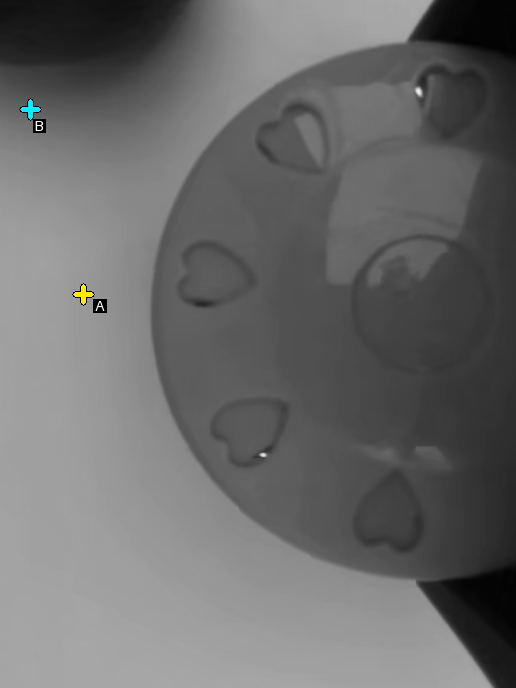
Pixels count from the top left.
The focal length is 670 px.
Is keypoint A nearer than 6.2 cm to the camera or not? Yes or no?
no
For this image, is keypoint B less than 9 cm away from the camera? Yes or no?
no
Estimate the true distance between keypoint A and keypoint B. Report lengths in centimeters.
4.5 cm
